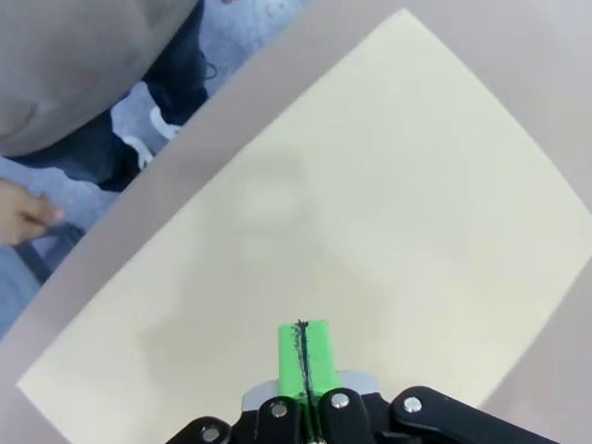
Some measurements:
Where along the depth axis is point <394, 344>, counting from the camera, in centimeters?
25.3 cm
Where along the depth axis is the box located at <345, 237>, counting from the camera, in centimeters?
25.3 cm
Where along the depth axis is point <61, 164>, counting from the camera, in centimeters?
61.1 cm
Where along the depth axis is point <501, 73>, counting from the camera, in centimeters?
40.5 cm
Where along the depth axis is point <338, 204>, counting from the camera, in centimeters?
25.4 cm
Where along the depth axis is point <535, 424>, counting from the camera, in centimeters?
38.8 cm
